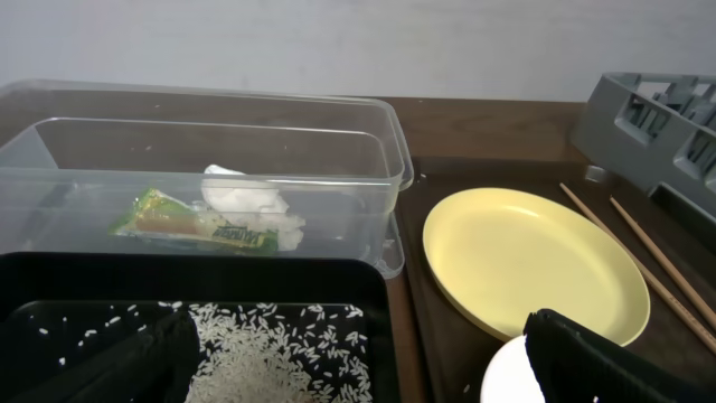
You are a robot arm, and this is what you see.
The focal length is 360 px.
| viewer distance to point column 121, row 67 | 0.512 m. |
| straight-line distance point column 121, row 67 to point column 657, row 28 | 0.840 m. |
| point column 385, row 344–point column 161, row 347 distance | 0.174 m. |
| point column 95, row 272 vs point column 161, row 347 nearer camera | Point column 161, row 347. |
